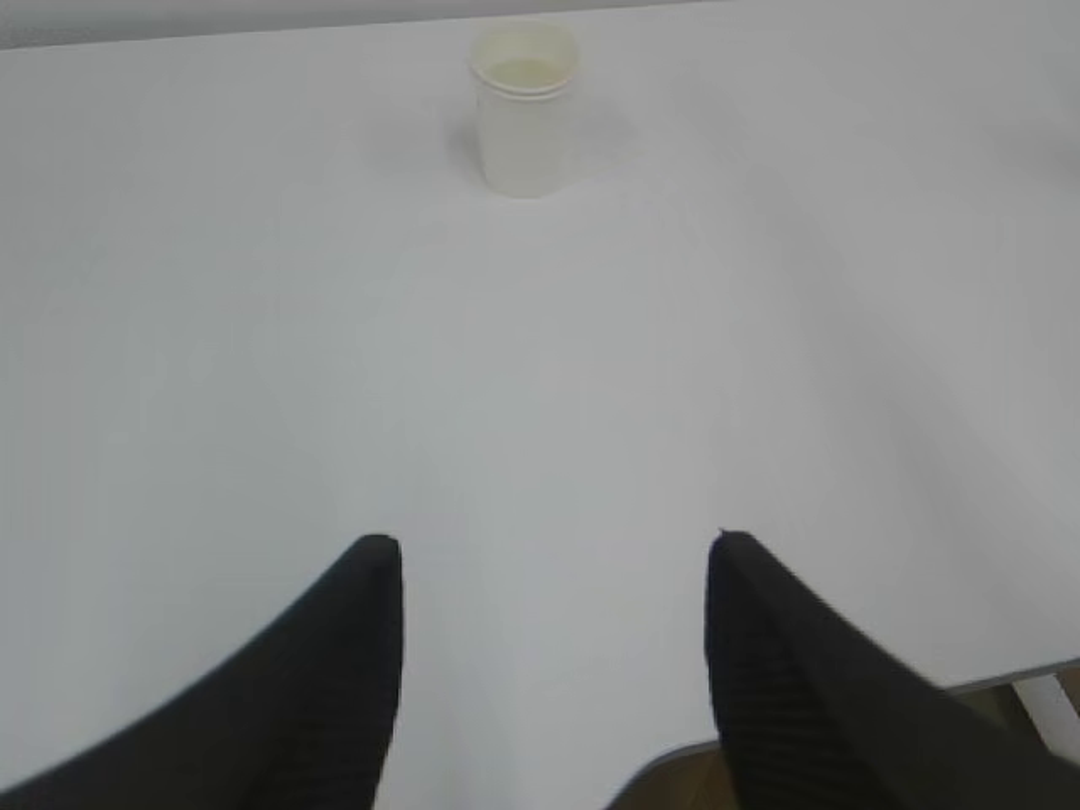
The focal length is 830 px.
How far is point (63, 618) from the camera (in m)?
0.358
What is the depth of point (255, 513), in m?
0.391
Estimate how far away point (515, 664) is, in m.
0.354
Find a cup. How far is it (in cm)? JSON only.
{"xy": [523, 63], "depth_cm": 50.8}
